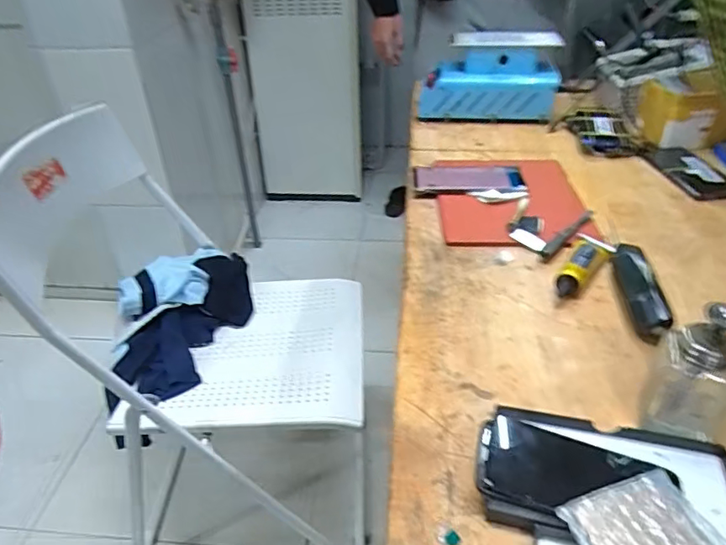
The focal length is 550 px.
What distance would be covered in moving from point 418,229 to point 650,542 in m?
0.461

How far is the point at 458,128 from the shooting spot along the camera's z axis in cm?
100.9

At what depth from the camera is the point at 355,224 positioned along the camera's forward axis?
204.8 cm

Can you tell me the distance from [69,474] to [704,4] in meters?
1.344

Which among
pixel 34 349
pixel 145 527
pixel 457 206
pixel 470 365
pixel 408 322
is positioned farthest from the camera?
pixel 34 349

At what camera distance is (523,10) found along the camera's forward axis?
137.3 cm

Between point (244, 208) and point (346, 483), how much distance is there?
1.194 m

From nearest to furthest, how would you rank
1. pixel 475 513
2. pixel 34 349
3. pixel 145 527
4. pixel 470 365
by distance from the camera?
pixel 475 513, pixel 470 365, pixel 145 527, pixel 34 349

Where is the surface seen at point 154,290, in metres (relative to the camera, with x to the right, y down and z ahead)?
(-0.363, 0.032, 0.937)

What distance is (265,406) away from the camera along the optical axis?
0.852m

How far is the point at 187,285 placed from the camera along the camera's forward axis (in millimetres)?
957

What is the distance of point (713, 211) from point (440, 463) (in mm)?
547

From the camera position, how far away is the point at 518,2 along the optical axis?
134.1 centimetres

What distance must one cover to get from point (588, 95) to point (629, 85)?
6.7cm

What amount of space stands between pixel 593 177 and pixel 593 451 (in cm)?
51.4

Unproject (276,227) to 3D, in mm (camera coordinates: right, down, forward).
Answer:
(-319, -164, 2011)

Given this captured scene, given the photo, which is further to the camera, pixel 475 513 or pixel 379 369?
pixel 379 369

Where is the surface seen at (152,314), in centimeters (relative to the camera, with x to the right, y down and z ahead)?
(-36.1, 7.2, 92.5)

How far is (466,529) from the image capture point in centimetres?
39.3

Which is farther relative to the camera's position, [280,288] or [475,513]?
[280,288]

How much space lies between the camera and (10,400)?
1.357 metres

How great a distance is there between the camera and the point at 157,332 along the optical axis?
932mm
